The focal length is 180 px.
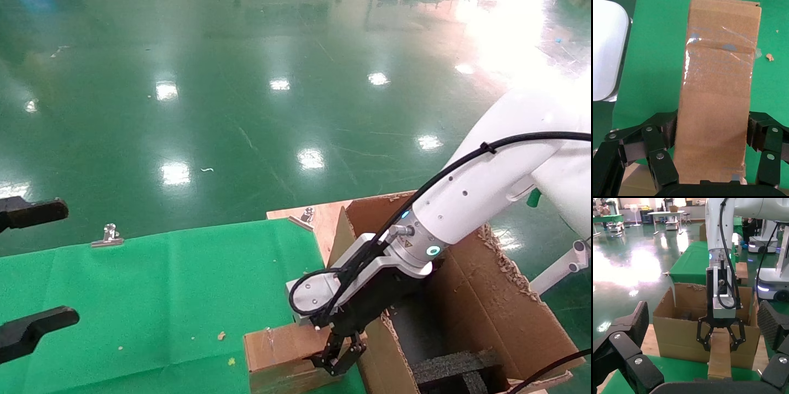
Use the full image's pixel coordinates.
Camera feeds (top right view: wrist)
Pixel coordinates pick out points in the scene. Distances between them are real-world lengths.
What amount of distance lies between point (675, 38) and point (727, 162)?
1.038 ft

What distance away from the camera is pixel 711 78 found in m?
0.131

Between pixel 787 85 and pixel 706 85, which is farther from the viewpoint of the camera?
pixel 787 85

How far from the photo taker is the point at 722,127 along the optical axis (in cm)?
13.1

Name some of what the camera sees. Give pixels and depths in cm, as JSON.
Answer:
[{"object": "box", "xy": [718, 94], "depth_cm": 13.1}]

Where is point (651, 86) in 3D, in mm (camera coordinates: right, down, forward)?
(-85, -25, 389)

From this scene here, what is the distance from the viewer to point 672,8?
39.0cm

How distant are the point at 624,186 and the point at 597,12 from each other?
736mm

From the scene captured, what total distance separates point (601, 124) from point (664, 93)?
86.3 centimetres

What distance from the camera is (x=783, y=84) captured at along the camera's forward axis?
1.166ft

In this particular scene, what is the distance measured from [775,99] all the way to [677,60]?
0.220 meters

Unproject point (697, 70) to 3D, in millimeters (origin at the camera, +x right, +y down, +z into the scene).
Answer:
(5, -20, 131)

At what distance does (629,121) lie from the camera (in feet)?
1.281

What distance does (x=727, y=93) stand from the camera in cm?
13.1

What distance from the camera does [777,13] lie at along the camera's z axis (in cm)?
36.2

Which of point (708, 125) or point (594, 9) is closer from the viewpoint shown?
point (708, 125)

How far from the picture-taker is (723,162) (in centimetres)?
13.1

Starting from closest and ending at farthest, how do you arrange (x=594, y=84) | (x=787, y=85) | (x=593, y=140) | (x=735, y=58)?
(x=735, y=58)
(x=787, y=85)
(x=594, y=84)
(x=593, y=140)
